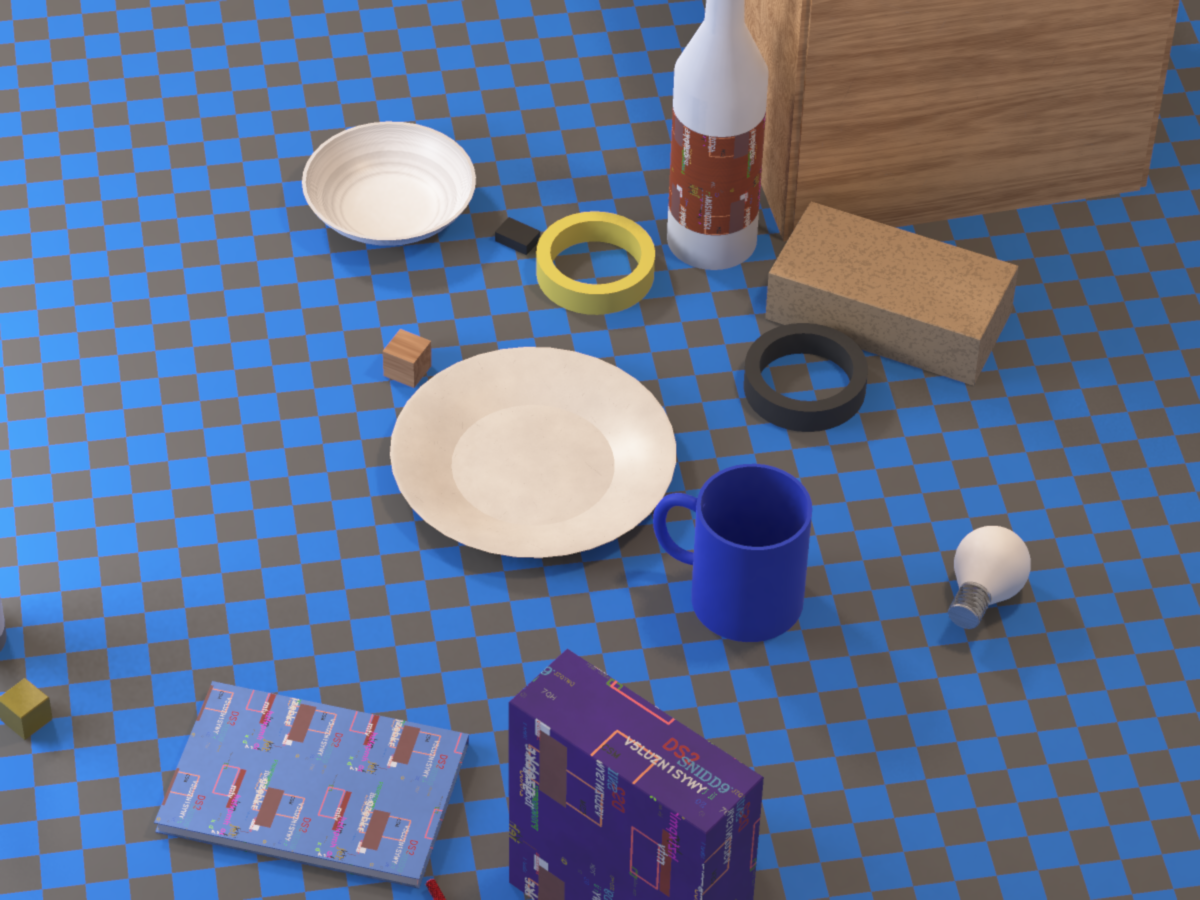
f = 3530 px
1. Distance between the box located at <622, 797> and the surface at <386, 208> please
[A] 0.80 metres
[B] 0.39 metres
[A] 0.80 metres
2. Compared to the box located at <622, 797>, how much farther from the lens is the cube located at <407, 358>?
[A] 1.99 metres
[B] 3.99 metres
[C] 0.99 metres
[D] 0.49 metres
[D] 0.49 metres
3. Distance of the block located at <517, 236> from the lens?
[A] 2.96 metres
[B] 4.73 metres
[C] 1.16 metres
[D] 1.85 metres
[A] 2.96 metres
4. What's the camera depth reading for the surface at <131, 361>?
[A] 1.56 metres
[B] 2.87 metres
[B] 2.87 metres
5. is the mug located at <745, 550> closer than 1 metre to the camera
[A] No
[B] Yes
[A] No
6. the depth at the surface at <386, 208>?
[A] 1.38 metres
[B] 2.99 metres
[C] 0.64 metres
[B] 2.99 metres
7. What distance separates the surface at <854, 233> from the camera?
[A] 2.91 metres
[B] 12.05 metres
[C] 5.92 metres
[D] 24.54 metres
[A] 2.91 metres
